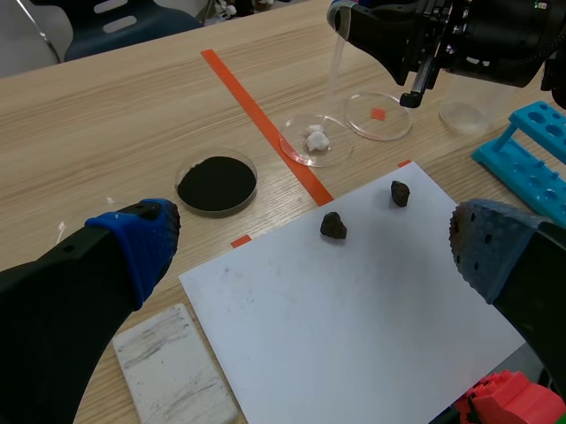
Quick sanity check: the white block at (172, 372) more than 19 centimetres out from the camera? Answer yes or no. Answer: yes
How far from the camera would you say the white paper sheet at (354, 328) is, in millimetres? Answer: It's roughly 307 millimetres from the lens.
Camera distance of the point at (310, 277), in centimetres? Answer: Around 33.1 centimetres.
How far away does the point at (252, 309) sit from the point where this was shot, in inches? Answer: Somewhere near 12.2 inches.
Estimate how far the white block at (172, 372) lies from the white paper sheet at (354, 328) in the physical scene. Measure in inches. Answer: Around 6.1 inches, point to point.
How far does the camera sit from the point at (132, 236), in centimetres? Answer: The camera is 8.8 centimetres from the point at (132, 236).
